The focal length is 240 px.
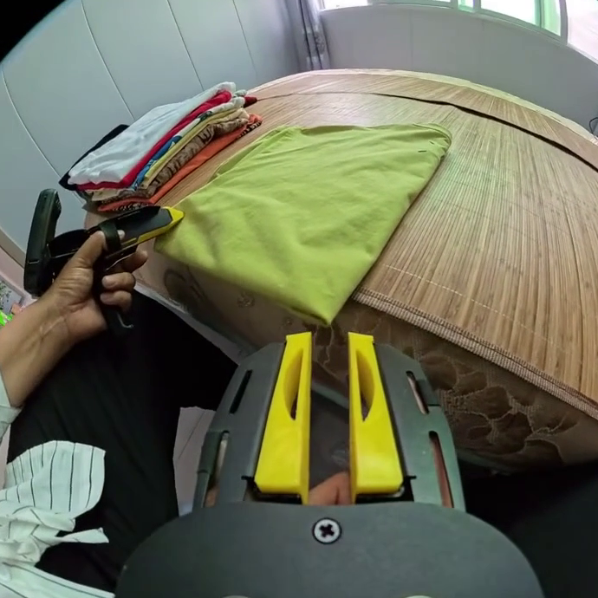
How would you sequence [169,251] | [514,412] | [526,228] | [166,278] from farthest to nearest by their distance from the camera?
[166,278] → [169,251] → [526,228] → [514,412]

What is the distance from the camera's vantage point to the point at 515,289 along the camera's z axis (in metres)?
0.155

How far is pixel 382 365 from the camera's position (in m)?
0.089

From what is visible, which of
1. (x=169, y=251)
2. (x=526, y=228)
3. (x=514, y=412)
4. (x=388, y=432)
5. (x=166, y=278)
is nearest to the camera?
(x=388, y=432)

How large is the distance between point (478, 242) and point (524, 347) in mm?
112

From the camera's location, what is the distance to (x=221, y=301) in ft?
1.003

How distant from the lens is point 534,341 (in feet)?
0.414

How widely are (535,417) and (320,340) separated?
0.678ft

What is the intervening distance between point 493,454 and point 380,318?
0.661 ft

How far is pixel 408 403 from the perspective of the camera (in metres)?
0.071

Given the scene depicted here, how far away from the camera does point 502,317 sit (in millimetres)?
145

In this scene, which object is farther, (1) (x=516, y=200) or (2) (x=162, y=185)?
(2) (x=162, y=185)

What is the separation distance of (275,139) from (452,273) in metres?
0.369

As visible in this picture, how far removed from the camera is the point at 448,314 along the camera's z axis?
15.7 cm

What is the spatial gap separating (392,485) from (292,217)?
0.774 ft

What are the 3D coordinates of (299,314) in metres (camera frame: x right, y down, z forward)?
(0.000, 0.011, 0.185)

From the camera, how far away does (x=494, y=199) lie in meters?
0.227

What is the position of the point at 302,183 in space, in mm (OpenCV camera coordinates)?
(1, -140, 282)

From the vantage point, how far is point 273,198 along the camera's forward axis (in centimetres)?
27.1

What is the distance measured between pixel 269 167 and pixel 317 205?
5.36 inches

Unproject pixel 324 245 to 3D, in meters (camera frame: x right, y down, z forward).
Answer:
(0.021, -0.046, 0.207)

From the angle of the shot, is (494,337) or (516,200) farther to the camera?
(516,200)

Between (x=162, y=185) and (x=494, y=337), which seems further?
(x=162, y=185)
